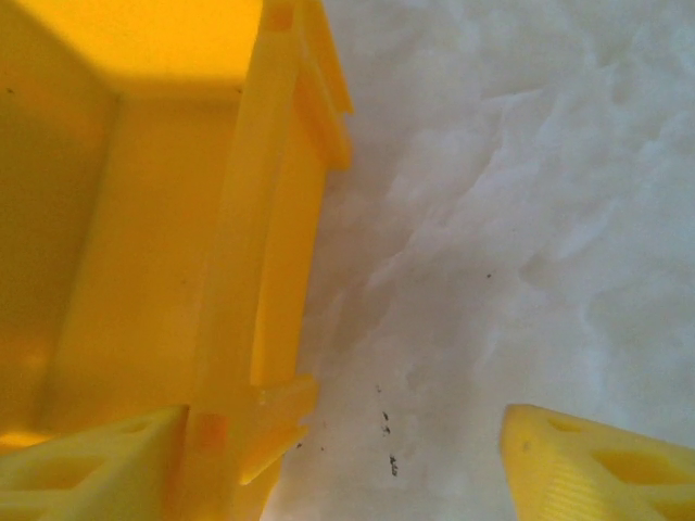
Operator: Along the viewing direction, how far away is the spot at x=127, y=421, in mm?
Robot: 80
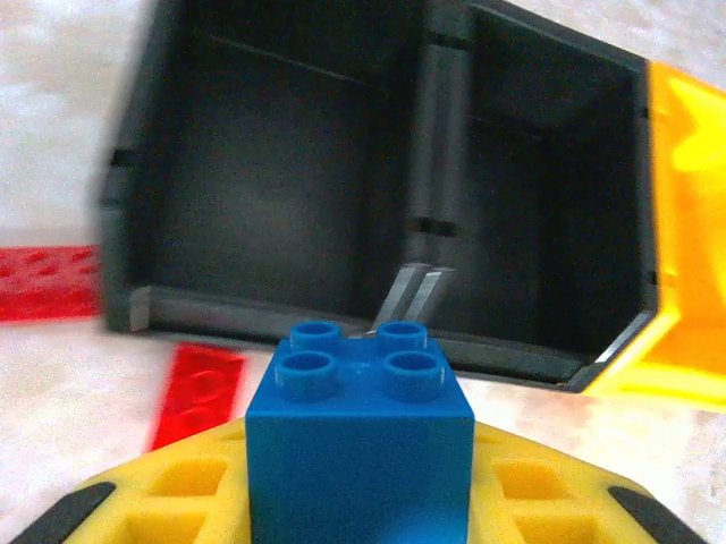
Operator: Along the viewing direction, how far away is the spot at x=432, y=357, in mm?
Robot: 69
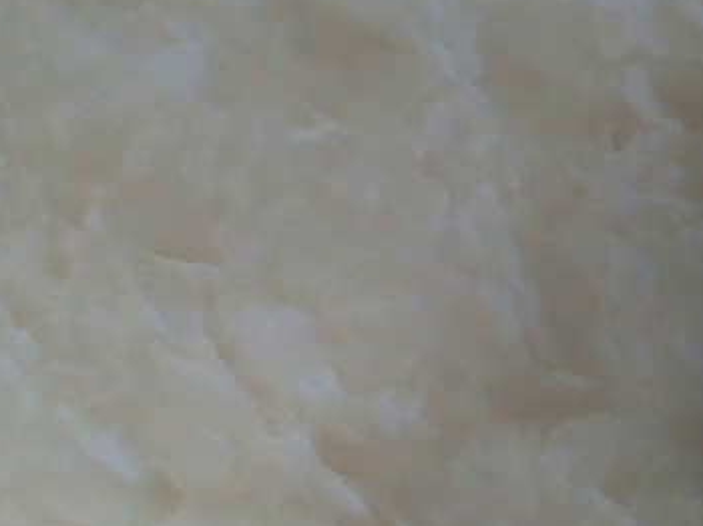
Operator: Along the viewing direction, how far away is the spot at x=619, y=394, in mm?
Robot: 271
